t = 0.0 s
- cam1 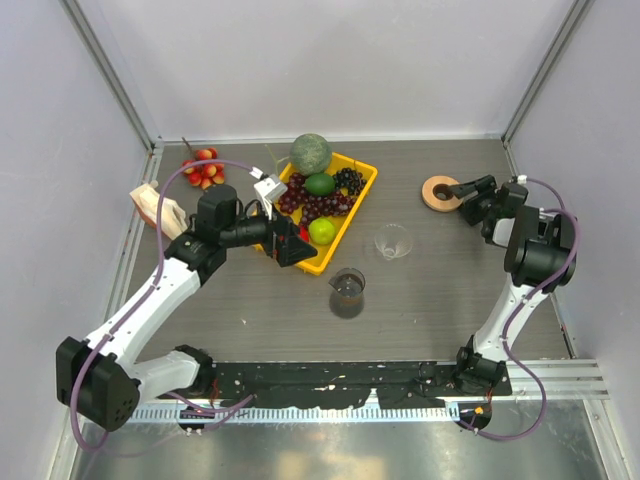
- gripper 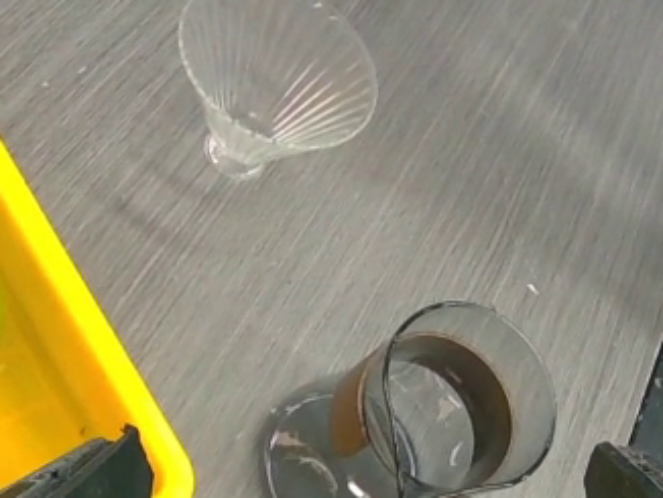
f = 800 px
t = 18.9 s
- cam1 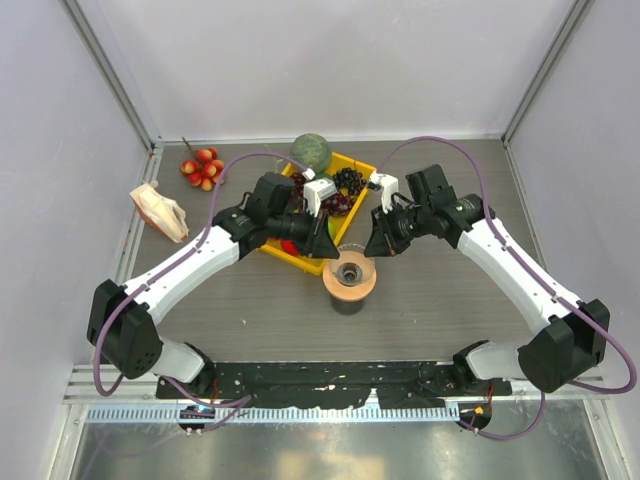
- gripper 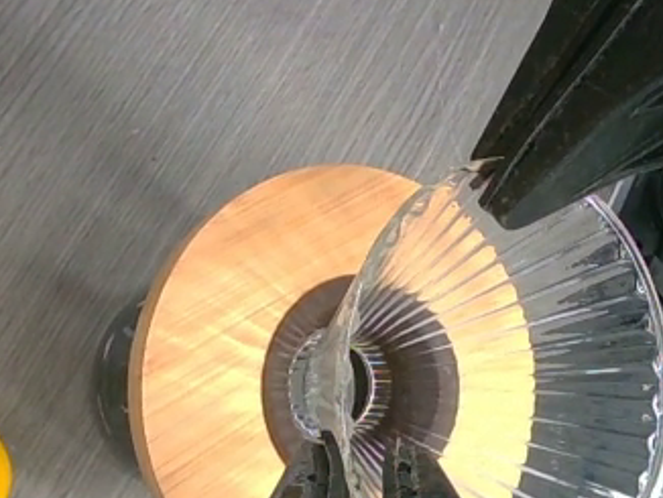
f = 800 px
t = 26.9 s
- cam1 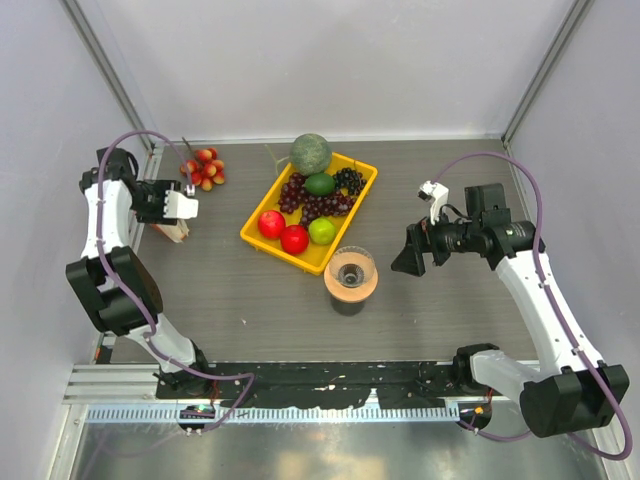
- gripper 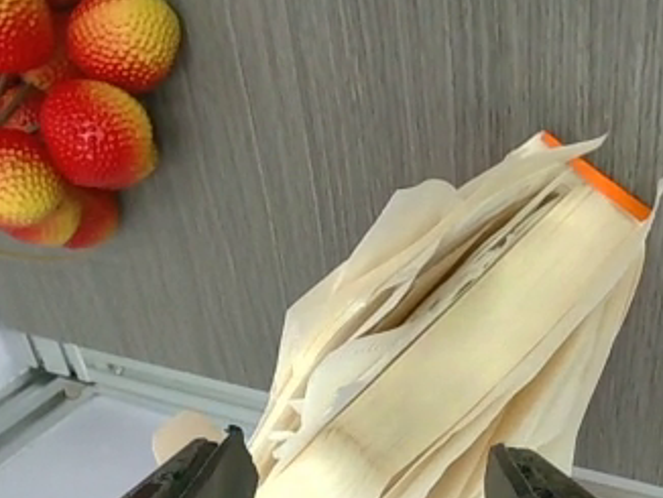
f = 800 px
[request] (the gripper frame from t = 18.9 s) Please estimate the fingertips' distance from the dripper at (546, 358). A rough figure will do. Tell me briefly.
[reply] 8cm, roughly.
